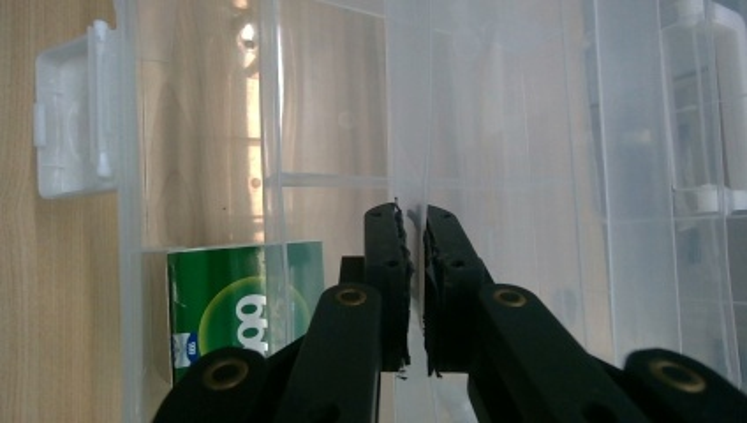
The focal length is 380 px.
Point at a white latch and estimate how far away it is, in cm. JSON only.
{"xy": [76, 108], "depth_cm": 17.4}
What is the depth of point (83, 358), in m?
0.213
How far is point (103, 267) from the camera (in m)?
0.221
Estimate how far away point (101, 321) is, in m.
0.218
